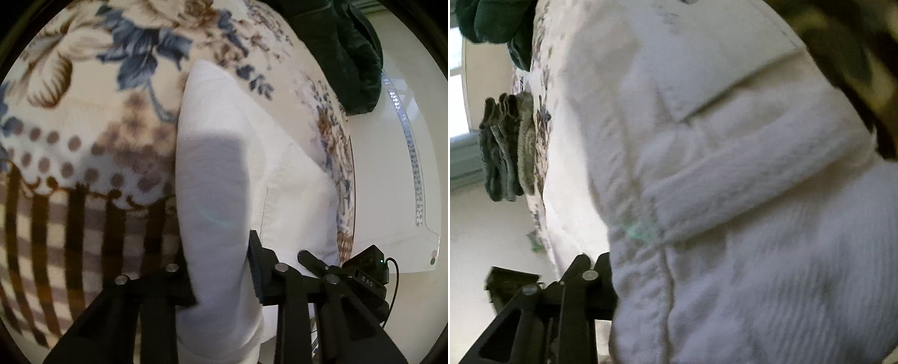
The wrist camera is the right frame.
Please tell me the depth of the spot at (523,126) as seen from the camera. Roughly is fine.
approximately 47 centimeters
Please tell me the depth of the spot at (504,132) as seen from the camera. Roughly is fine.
approximately 46 centimeters
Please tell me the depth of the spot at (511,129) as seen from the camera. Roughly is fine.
approximately 47 centimeters
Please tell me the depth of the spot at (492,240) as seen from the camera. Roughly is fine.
approximately 148 centimeters
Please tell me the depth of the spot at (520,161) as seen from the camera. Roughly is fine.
approximately 51 centimeters
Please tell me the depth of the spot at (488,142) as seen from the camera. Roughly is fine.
approximately 46 centimeters
